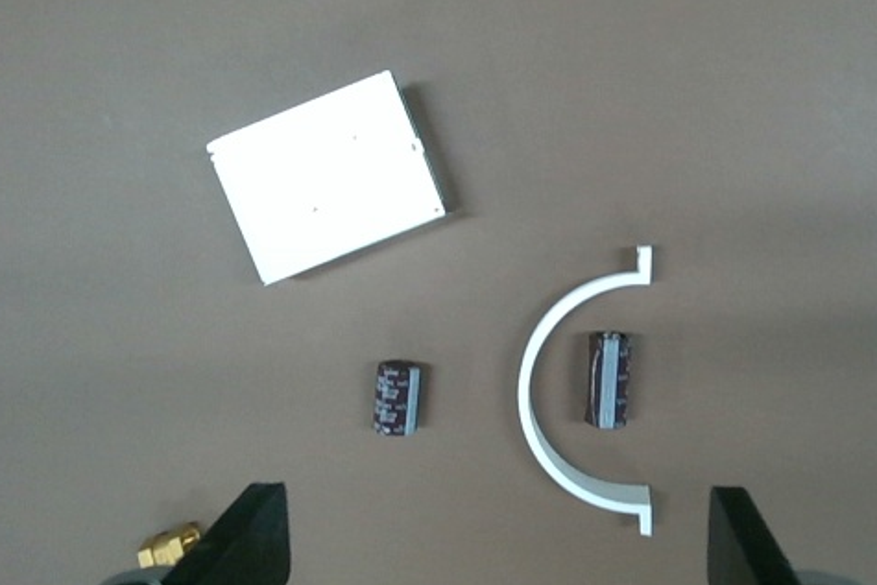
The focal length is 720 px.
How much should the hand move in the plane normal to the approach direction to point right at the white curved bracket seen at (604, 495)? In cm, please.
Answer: right: 5.2 cm and down: 13.3 cm
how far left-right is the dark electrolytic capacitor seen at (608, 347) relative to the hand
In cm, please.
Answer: right: 5.3 cm
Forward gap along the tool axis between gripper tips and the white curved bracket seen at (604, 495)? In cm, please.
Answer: 32.0 cm
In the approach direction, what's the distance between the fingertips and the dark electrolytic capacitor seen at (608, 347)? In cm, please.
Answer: 30.9 cm
